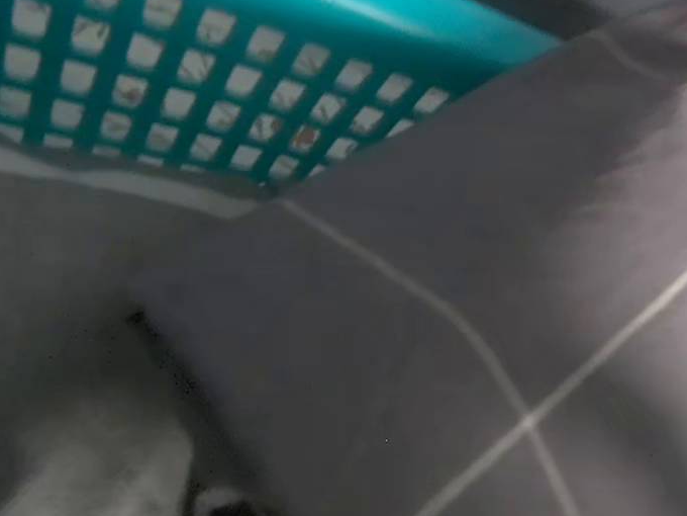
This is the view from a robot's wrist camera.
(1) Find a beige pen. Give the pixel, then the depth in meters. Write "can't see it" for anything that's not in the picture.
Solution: can't see it
